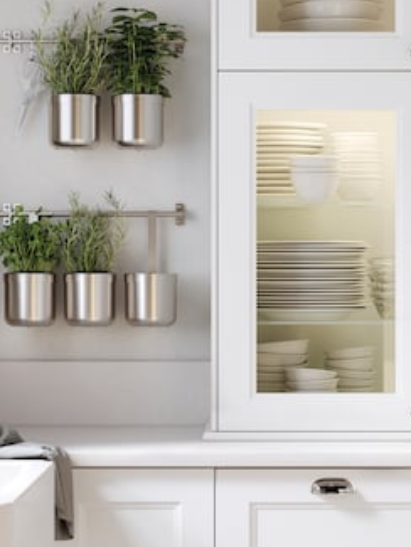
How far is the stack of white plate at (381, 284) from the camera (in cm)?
302.0
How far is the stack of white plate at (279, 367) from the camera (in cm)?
302.3
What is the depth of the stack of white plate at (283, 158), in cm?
302.5
